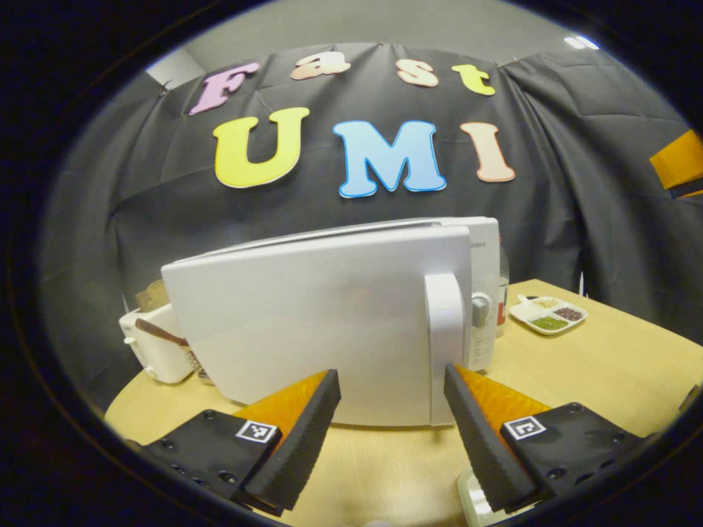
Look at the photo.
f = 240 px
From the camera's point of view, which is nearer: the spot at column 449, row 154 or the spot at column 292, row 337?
the spot at column 292, row 337
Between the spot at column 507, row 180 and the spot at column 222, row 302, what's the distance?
94.2 centimeters
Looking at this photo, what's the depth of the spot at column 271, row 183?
65.6 centimeters
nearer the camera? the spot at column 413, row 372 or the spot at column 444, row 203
the spot at column 413, row 372
